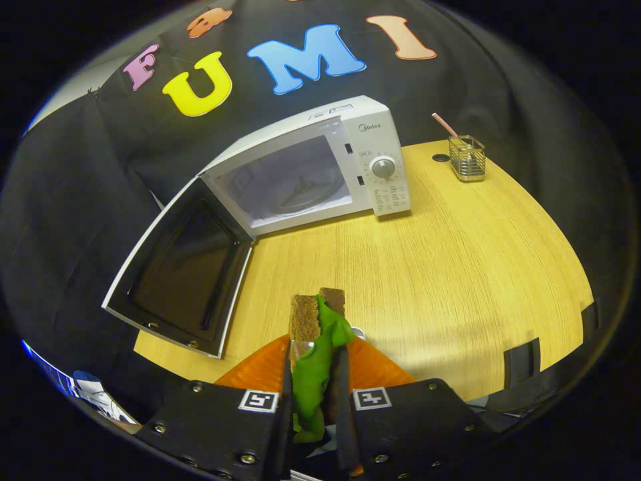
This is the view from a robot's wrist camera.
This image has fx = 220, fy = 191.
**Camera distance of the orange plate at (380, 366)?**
8.8 cm

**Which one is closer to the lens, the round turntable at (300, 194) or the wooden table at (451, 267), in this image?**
the wooden table

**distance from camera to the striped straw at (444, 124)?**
41.1 cm

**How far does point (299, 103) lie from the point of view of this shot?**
63.9 cm

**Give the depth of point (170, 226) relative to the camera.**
30.9 cm

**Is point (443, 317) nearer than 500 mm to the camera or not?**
yes

